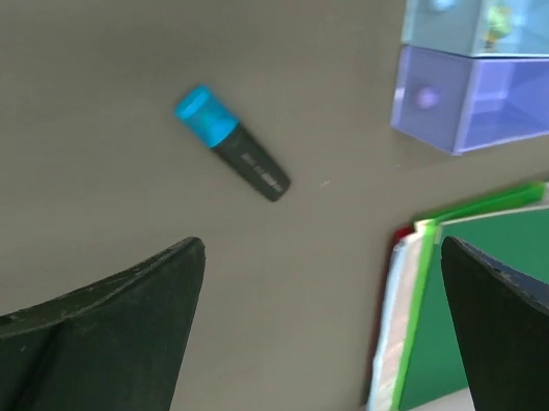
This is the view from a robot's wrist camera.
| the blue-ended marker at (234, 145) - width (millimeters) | 25 |
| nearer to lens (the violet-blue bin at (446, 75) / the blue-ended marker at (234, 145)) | blue-ended marker |
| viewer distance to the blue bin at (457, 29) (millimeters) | 302 |
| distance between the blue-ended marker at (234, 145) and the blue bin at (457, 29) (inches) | 7.3 |
